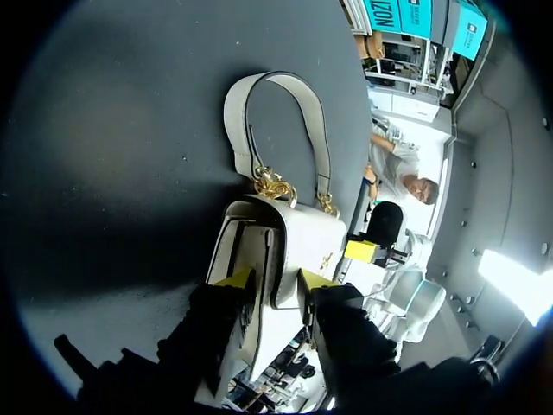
Is pixel column 411, row 134 or is the strap at pixel column 312, row 114 the farther one from the camera?
A) the strap at pixel column 312, row 114
B) pixel column 411, row 134
B
So is pixel column 264, row 192 further from the camera than 8 cm, would you say?
A) No
B) Yes
B
Compute the depth of pixel column 182, row 241 in camera coordinates.
A) 9.0 cm
B) 30.4 cm
C) 16.5 cm
A
How far does the camera sit from pixel column 166, row 195?
A) 7.5 cm
B) 5.4 cm
C) 10.5 cm
A
